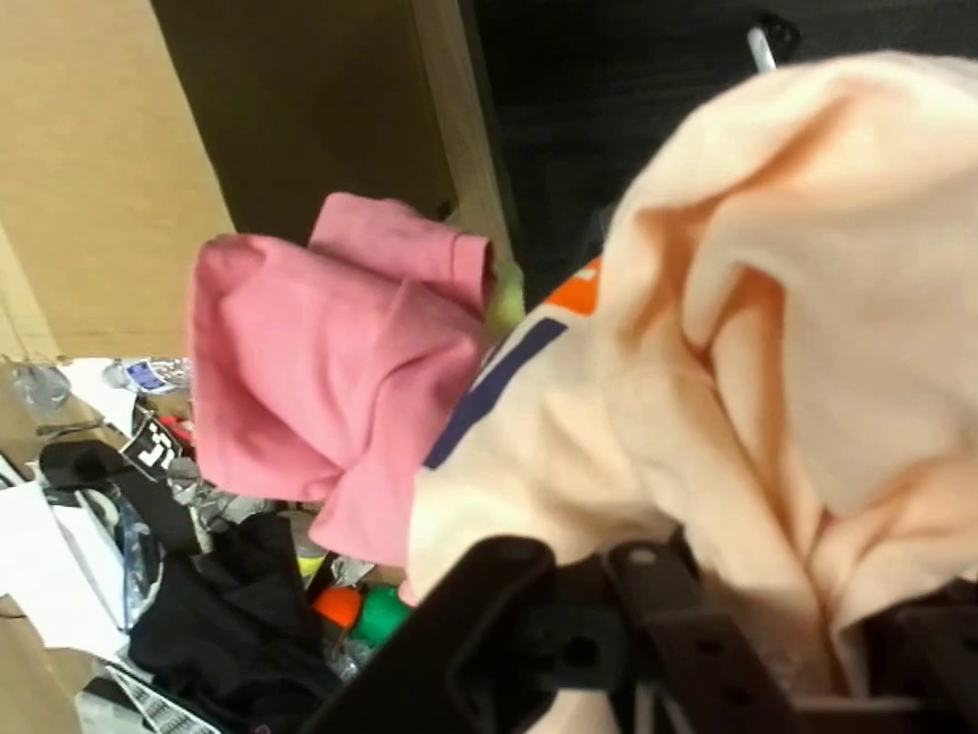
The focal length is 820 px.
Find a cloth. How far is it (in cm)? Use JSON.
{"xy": [335, 325], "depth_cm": 28.3}
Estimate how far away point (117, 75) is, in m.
0.398
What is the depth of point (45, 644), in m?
1.161
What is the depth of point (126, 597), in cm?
101.0
